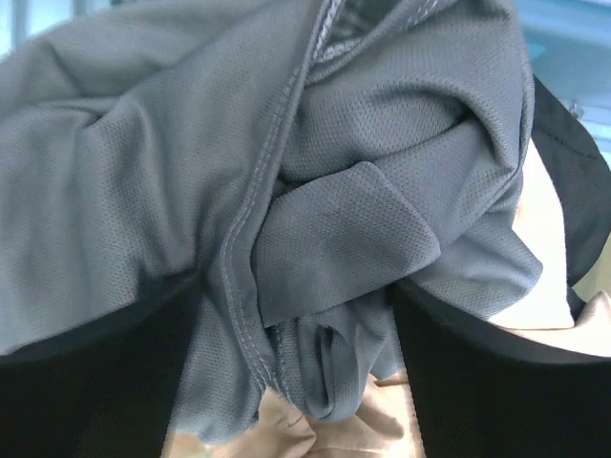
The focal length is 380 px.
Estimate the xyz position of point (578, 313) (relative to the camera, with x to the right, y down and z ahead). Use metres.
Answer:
(0.128, 0.038, 0.175)

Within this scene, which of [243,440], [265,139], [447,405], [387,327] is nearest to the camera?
[447,405]

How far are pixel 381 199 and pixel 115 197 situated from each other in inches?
3.34

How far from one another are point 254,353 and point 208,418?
0.100 ft

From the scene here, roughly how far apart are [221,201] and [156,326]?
0.043 metres

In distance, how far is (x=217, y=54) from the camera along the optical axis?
0.116 meters

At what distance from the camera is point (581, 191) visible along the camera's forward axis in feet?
0.589

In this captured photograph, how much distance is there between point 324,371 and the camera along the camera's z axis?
0.125 meters

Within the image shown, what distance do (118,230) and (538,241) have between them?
0.565 feet

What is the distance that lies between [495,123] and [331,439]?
0.499ft

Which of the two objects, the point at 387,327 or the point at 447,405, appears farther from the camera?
the point at 387,327

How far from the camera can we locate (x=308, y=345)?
0.126m

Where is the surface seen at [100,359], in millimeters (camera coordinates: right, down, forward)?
(-46, 28, 82)

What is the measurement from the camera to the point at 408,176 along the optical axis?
0.110 meters

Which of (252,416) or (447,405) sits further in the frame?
(252,416)

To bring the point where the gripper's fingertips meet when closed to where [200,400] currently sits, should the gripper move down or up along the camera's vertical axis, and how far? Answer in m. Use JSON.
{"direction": "down", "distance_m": 0.038}

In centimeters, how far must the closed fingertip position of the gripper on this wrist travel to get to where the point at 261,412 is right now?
7.6

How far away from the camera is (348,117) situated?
0.351ft

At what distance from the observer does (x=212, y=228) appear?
12.2 centimetres

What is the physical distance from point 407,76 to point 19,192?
138 millimetres

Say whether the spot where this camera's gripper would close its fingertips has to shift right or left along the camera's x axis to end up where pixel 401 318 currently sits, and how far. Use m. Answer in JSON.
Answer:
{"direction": "right", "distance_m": 0.039}

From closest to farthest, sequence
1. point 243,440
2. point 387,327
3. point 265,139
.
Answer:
point 265,139 < point 387,327 < point 243,440

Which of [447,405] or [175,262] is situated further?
[175,262]

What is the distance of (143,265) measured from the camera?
0.122 meters

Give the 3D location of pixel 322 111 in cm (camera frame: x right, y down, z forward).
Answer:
(0.4, -3.6, 11.0)

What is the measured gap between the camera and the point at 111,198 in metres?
0.120

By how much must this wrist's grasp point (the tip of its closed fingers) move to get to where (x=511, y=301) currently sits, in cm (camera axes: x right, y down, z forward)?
(8.8, 0.9, 0.0)
